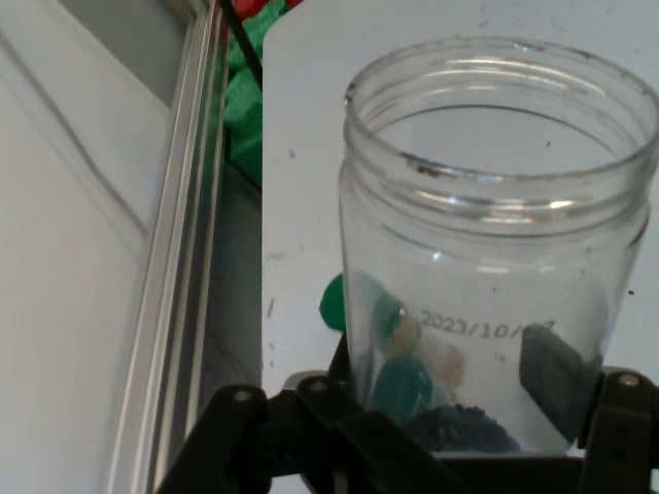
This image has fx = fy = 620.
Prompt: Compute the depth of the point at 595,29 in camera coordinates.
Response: ~18.8 in

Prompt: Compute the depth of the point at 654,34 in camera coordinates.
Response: ~17.4 in

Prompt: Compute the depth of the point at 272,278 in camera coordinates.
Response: ~21.5 in

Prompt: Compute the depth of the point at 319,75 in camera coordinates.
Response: ~27.4 in

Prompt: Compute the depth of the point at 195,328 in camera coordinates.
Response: ~26.3 in

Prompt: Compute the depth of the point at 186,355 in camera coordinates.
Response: ~24.9 in

